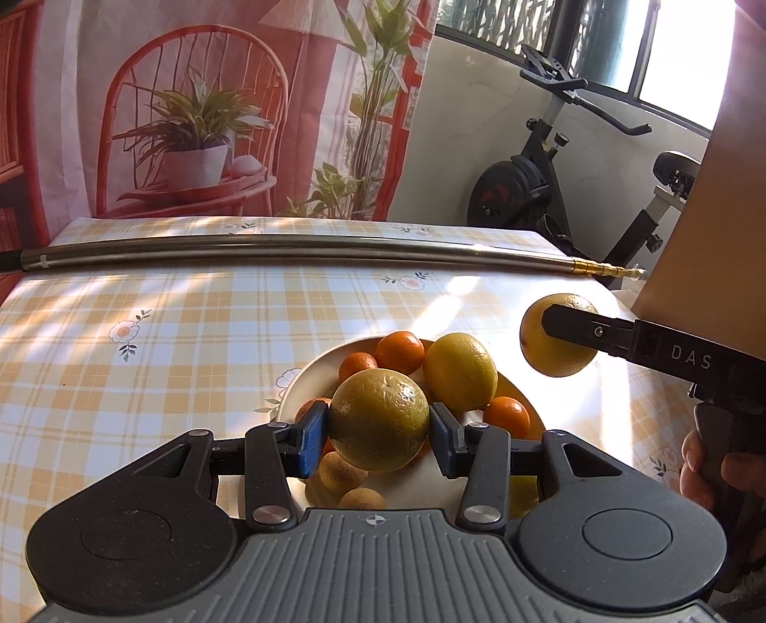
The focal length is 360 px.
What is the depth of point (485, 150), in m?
1.473
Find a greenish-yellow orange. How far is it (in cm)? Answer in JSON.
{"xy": [377, 422], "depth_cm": 12.5}
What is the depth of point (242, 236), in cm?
38.6
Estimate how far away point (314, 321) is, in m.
0.336
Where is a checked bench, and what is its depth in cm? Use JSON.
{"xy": [143, 306], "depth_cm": 30.0}
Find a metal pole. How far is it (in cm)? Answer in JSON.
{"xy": [287, 249], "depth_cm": 40.4}
